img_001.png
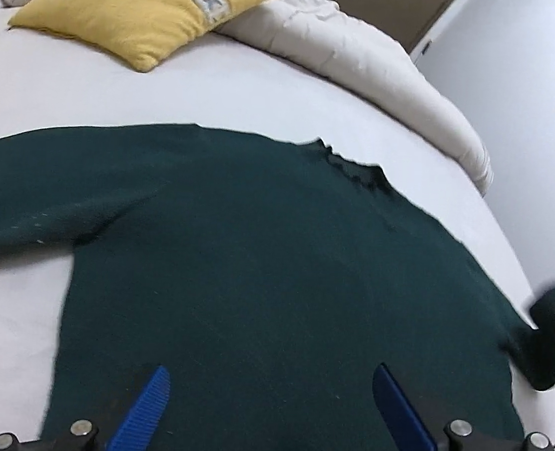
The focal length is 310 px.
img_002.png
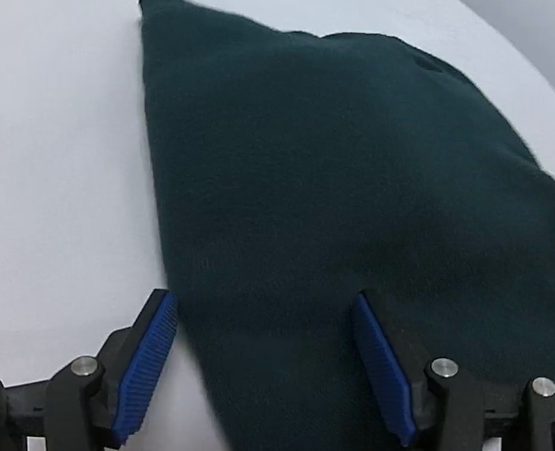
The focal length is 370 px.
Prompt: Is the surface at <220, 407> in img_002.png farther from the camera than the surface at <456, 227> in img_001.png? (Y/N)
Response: N

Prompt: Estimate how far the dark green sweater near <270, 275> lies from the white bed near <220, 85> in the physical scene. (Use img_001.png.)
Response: 346 mm

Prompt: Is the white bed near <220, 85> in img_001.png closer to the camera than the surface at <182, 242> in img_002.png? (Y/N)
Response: N

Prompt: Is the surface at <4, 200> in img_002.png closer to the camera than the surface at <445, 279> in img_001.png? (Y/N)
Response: Y

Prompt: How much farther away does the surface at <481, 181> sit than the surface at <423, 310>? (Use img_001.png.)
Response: 572 mm

